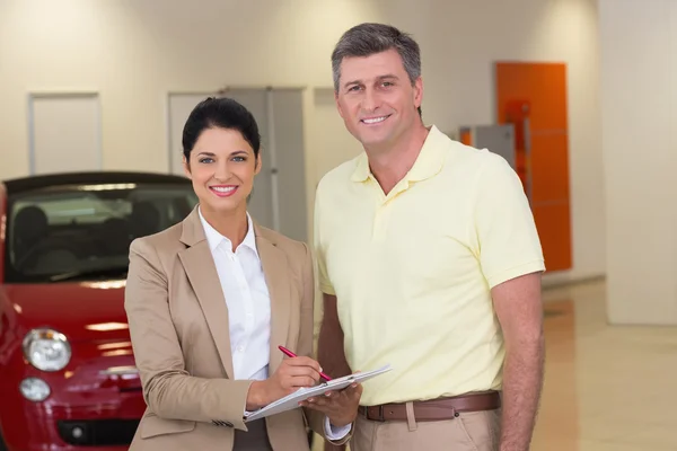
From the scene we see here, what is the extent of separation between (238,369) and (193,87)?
30.2ft

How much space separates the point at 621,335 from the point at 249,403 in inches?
361

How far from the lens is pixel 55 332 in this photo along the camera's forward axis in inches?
211

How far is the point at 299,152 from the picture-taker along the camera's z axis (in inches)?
489

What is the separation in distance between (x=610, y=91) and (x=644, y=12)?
84 cm

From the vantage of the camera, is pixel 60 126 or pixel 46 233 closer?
pixel 46 233

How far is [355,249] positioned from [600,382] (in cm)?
643

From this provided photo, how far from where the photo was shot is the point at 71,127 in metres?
10.9

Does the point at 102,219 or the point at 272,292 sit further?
the point at 102,219

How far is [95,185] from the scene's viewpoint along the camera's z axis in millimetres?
6613

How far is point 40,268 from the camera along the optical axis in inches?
239

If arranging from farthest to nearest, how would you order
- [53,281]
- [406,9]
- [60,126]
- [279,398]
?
[406,9]
[60,126]
[53,281]
[279,398]

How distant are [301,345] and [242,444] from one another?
0.25 meters

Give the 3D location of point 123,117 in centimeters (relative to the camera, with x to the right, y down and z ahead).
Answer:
(-200, -100, 1112)

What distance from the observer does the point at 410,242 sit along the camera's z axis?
269cm

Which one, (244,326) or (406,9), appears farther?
(406,9)

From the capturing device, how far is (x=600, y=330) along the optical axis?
453 inches

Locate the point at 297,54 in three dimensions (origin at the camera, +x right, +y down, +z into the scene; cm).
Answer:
(-43, -177, 1236)

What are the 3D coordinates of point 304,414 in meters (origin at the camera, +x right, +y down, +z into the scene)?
(-0.08, 0.44, 2.76)

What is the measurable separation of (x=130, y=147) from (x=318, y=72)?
7.91 feet

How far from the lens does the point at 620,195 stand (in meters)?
12.0

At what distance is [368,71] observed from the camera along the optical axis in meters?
2.69

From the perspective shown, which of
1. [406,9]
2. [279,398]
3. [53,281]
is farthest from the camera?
[406,9]
